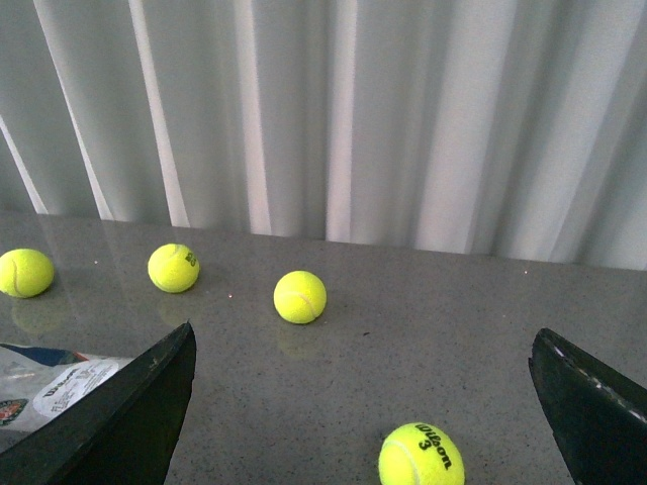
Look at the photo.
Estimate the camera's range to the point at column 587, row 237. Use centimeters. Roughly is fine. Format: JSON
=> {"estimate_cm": 68}
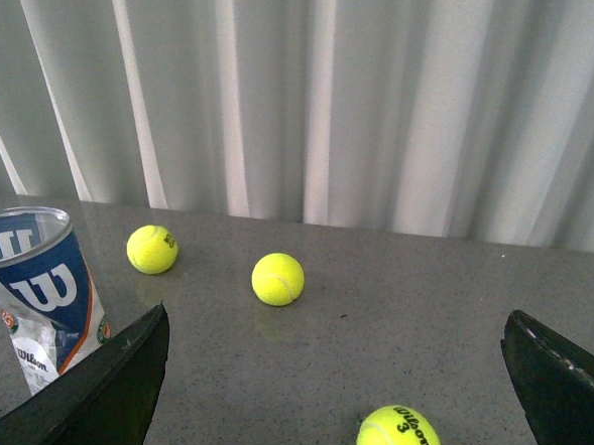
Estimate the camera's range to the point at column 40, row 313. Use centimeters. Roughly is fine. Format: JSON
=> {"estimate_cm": 29}
